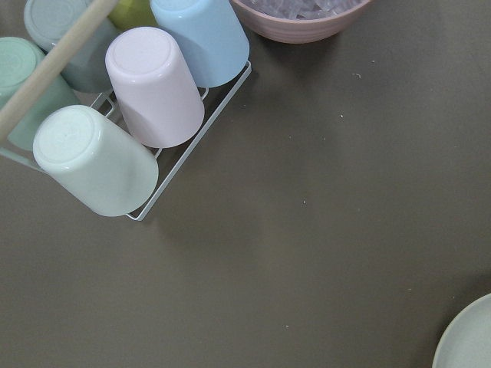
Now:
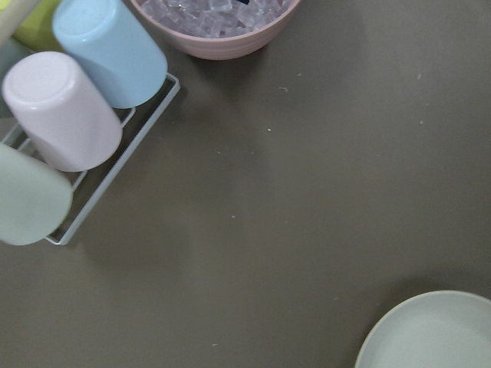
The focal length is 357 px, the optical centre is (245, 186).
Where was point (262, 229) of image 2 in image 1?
[333, 215]
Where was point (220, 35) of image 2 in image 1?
[298, 18]
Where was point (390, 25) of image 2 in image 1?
[470, 11]
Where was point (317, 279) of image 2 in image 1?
[389, 268]
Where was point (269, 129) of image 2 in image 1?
[342, 116]
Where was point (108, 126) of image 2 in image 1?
[195, 106]
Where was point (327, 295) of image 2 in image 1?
[400, 285]
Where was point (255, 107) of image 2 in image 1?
[328, 93]
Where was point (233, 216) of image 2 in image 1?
[304, 201]
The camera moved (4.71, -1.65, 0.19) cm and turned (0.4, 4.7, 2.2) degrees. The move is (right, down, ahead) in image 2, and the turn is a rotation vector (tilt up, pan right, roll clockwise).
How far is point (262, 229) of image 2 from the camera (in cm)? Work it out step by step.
In image 1: (333, 215)
Lens distortion: small
Corrected for the turn = (333, 215) rotated by (-0.4, -4.7, -2.2) degrees = (304, 214)
Disparity in x = 304 − 262 = 42 px
Pixels from centre = 304 − 245 = 59 px
Depth = (focal length × move right − pixels from centre × move ahead) ÷ disparity = (357 × 4.71 − 59 × 0.19) ÷ 42 = (1681.47 − 11.21) ÷ 42 = 1670.26 ÷ 42 = 39.8 cm
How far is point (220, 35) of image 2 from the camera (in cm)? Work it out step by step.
In image 1: (298, 18)
Lens distortion: small
Corrected for the turn = (298, 18) rotated by (-0.4, -4.7, -2.2) degrees = (262, 21)
Disparity in x = 262 − 220 = 42 px
Pixels from centre = 262 − 245 = 17 px
Depth = (focal length × move right − pixels from centre × move ahead) ÷ disparity = (357 × 4.71 − 17 × 0.19) ÷ 42 = (1681.47 − 3.23) ÷ 42 = 1678.24 ÷ 42 = 40.0 cm
